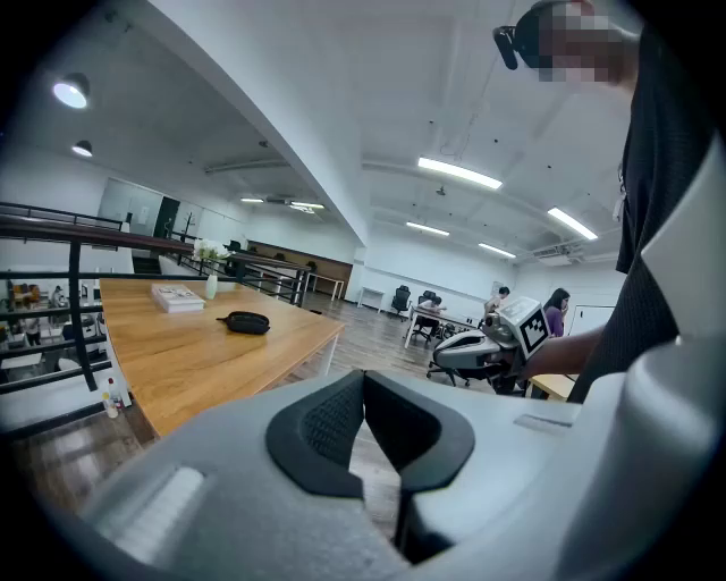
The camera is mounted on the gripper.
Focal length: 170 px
How far does the camera sit from the case at (x=245, y=322)? No need to be exact.

approx. 2 ft

What's the depth of pixel (x=387, y=367) in this frame? No need to be exact.

approx. 7 ft

Tell me how far into the scene pixel (x=458, y=222) sits, measured from the camera. No need to be exact.

approx. 15 ft

